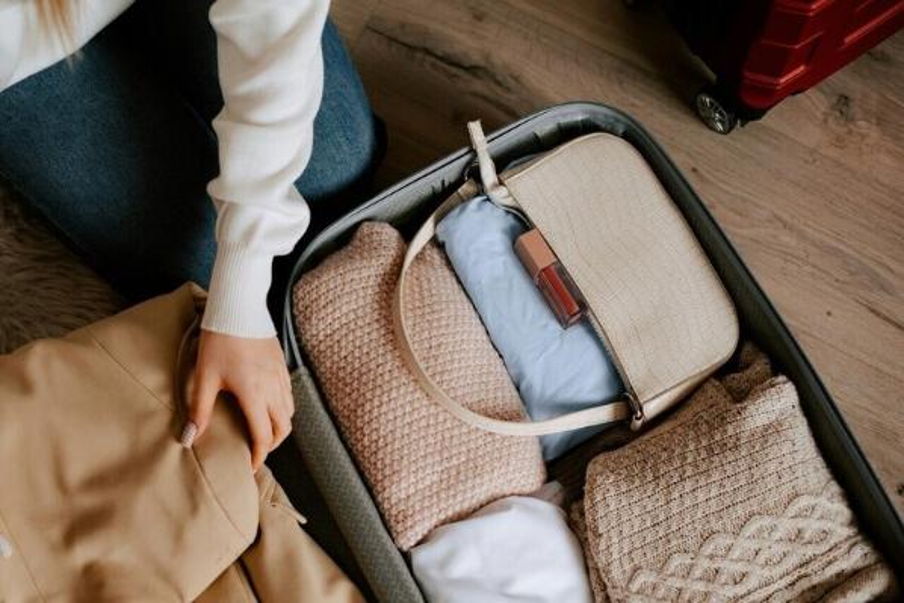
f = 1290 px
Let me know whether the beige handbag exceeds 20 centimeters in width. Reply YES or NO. YES
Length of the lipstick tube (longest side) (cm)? 8.3 centimeters
